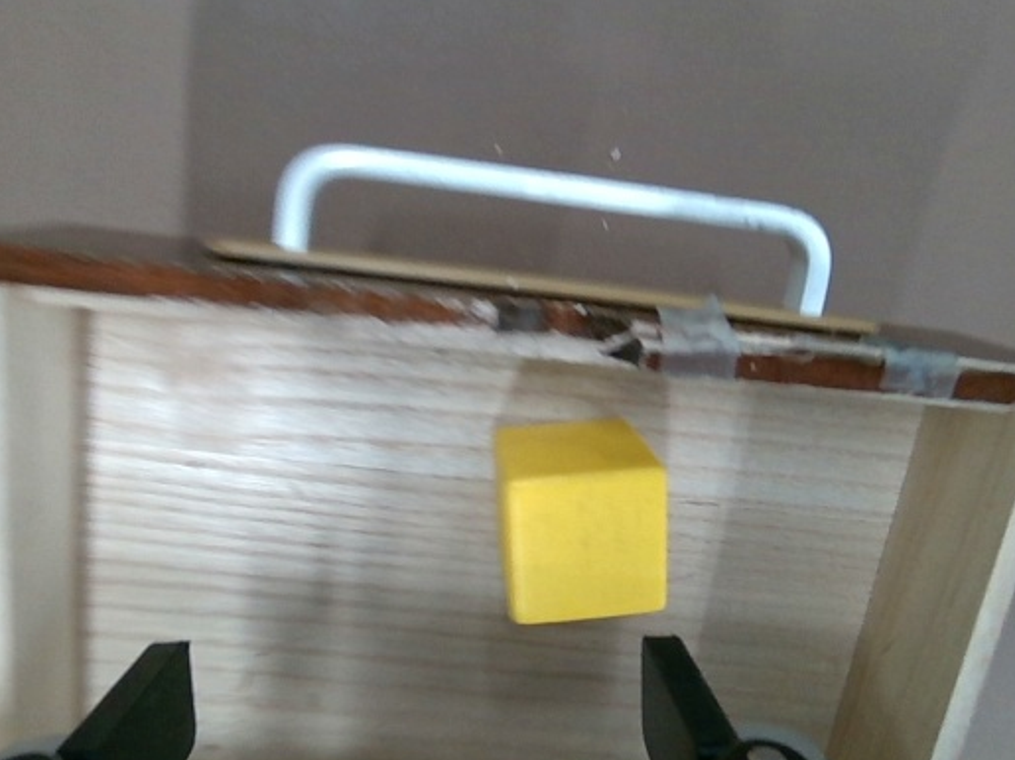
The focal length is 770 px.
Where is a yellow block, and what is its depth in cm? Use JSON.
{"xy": [580, 481], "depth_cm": 21.4}
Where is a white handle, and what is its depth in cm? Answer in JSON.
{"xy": [318, 166], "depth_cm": 21.0}
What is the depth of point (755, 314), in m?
0.214
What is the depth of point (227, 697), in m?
0.285
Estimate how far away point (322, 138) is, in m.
0.345
